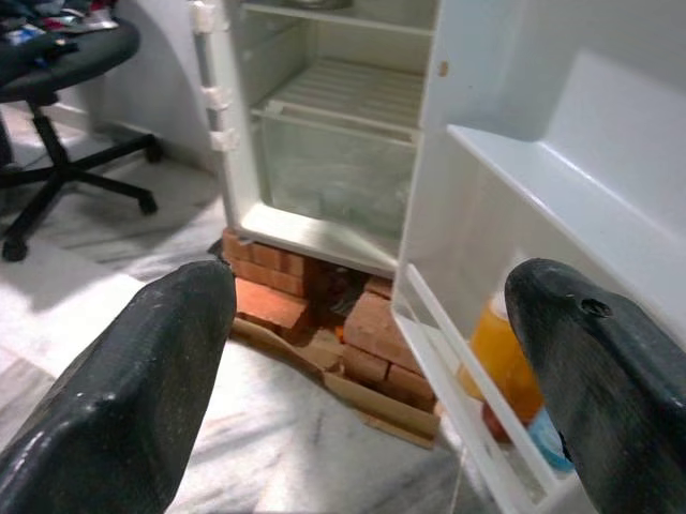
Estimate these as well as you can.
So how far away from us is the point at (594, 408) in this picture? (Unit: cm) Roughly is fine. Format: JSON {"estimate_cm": 7}
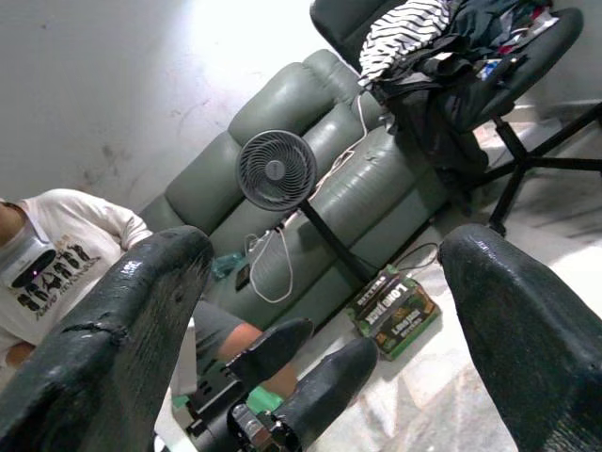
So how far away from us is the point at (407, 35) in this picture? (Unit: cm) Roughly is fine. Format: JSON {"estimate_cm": 116}
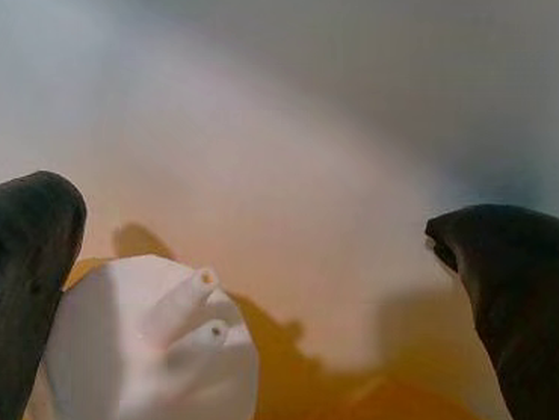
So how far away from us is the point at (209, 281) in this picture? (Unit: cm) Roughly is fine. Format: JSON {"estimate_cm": 9}
